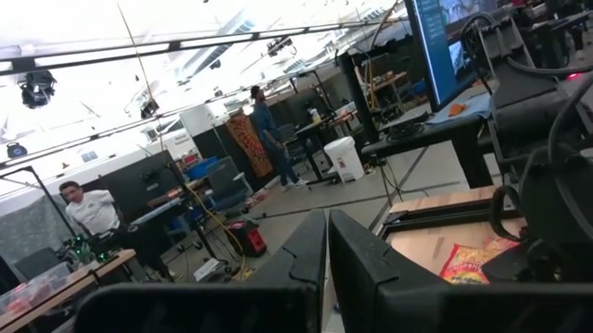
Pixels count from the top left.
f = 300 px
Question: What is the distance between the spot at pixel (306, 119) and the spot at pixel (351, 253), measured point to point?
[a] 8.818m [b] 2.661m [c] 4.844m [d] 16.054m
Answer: [c] 4.844m

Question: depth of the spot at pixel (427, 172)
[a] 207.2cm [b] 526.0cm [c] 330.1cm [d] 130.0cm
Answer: [c] 330.1cm

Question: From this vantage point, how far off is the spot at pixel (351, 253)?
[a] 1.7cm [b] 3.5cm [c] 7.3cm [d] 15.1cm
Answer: [c] 7.3cm

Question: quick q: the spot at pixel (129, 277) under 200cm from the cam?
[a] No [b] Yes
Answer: [a] No

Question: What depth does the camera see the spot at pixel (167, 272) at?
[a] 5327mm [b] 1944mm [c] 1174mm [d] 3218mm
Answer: [d] 3218mm

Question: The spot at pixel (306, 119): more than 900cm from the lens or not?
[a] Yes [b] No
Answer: [b] No

